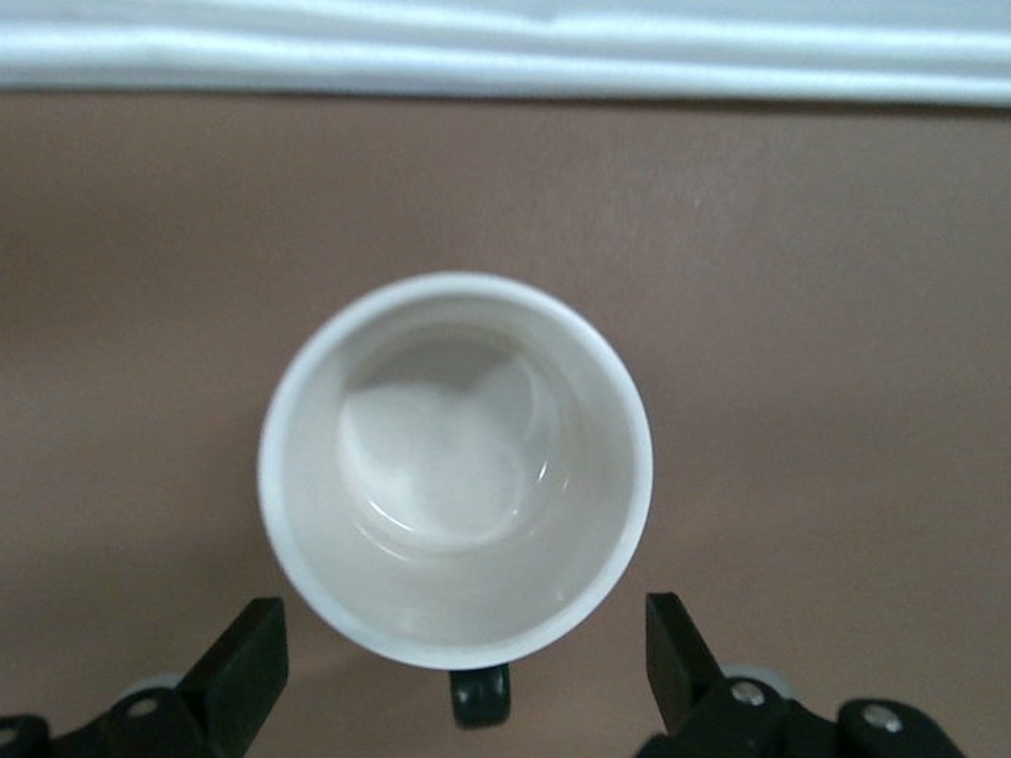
For a two-finger grasp, how wide is the cup? A rough figure will do.
Answer:
Something like 13 centimetres.
What is the distance between the camera and the cup? A rough figure will do.
Answer:
About 23 centimetres from the camera.
